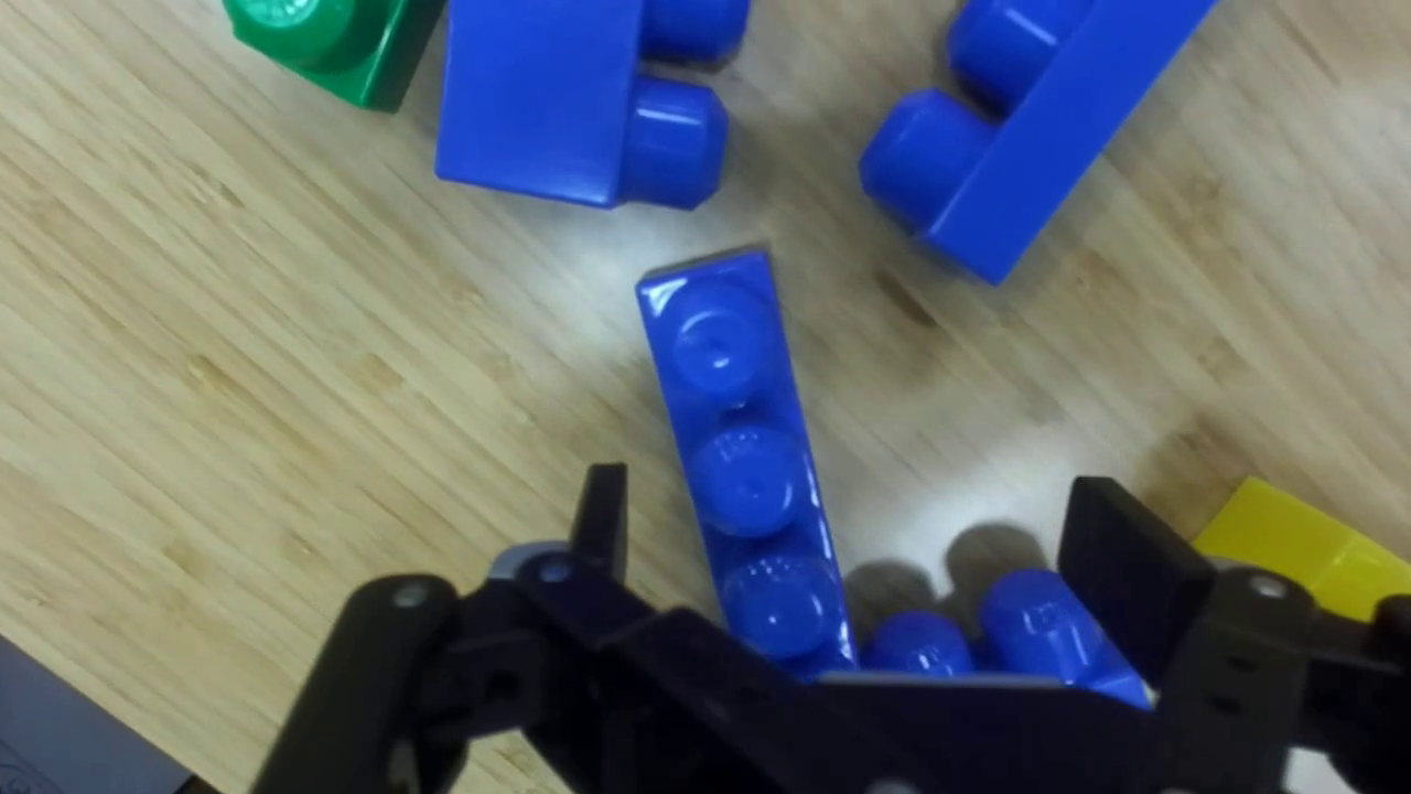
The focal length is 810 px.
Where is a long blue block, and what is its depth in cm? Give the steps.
Location: (753, 476)
Edges: (688, 484), (811, 457)
Span in the image = sqrt((811 - 688)^2 + (484 - 457)^2) = 126 px
Real span ≈ 2.8 cm
Depth = focal length * real span / span in the image = 810 * 2.8 / 126 = 18.0 cm
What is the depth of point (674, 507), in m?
0.213
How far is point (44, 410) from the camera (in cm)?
20.6
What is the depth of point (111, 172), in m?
0.193
